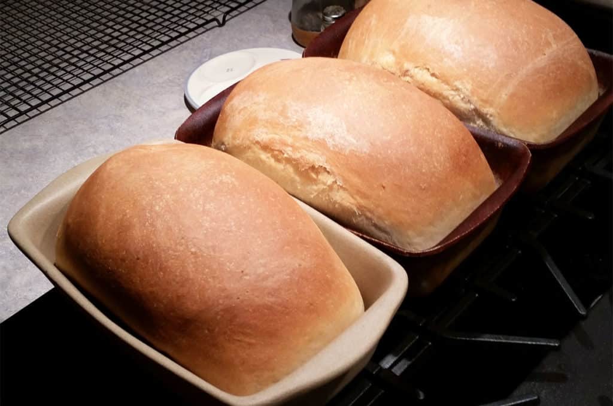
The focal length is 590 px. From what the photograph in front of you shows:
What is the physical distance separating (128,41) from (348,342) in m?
1.02

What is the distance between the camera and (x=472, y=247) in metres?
0.66

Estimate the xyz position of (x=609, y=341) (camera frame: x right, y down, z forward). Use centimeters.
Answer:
(42, 19, 81)

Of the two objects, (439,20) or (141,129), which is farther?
(141,129)

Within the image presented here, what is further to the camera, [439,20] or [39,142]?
[39,142]

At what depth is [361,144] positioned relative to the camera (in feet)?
2.00

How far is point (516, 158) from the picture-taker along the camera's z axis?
66 centimetres

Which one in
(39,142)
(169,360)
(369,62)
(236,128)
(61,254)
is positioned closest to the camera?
(169,360)

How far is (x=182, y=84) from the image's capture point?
3.69ft

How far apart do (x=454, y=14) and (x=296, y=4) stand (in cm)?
50

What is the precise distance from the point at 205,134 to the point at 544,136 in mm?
415

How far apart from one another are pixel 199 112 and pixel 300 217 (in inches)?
10.3

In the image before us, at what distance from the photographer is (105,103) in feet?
3.56

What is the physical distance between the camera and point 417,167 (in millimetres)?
602

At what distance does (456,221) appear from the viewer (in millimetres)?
611

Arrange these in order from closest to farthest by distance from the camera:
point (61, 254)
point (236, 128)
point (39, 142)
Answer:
point (61, 254) < point (236, 128) < point (39, 142)

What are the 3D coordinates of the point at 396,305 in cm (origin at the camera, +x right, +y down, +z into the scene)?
(8, 9, 49)

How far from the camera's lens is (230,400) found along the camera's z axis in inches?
16.7

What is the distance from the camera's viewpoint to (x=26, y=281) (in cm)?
76

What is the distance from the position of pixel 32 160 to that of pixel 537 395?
830mm

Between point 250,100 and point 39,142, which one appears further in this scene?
point 39,142

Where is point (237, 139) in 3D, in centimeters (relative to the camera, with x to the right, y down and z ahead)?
(-8, -7, 67)

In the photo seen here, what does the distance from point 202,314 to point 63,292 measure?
0.47 feet
